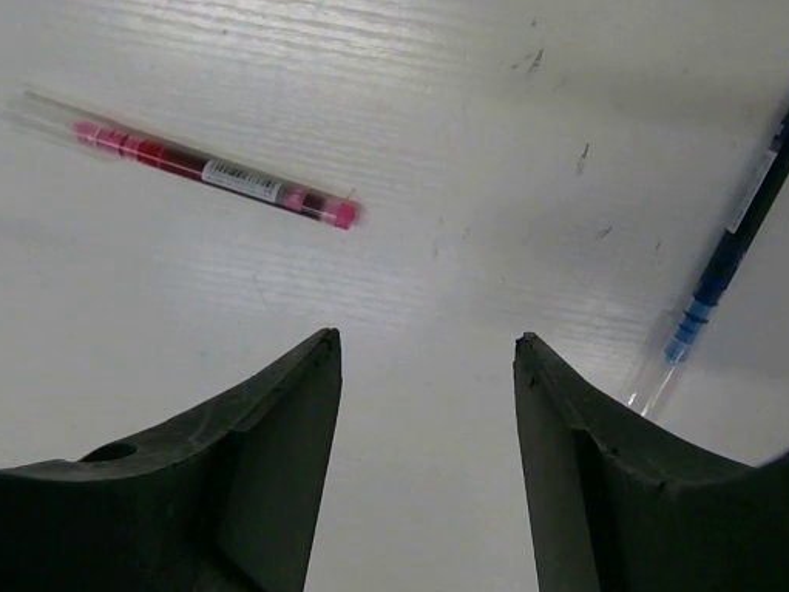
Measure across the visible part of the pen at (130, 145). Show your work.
Actual span ≈ 14.5 cm
Opposite edges: (9, 104), (352, 222)
Apparent span = √((352 − 9)² + (222 − 104)²) = 363 px
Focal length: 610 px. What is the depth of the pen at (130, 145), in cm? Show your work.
Distance = focal length × actual span ÷ apparent span = 610 × 14.5 ÷ 363 = 24.4 cm
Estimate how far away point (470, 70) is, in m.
0.206
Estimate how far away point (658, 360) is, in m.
0.238
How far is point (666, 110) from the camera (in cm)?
20.1
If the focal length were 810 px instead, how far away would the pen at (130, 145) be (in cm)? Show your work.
Distance = focal length × actual span ÷ apparent span = 810 × 14.5 ÷ 363 = 32.4 cm
